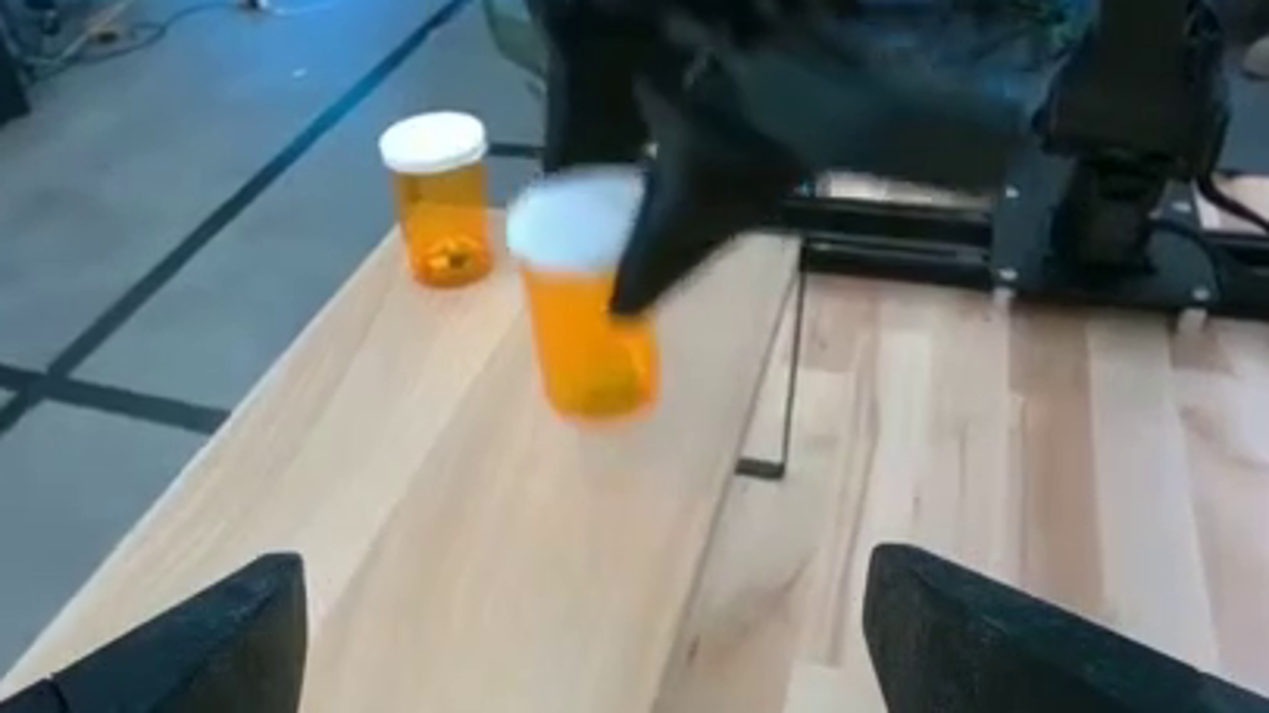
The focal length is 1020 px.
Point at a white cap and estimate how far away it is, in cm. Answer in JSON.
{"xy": [436, 142], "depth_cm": 43.1}
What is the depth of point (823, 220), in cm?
72.2
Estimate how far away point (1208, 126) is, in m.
0.550
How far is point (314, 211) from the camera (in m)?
2.600
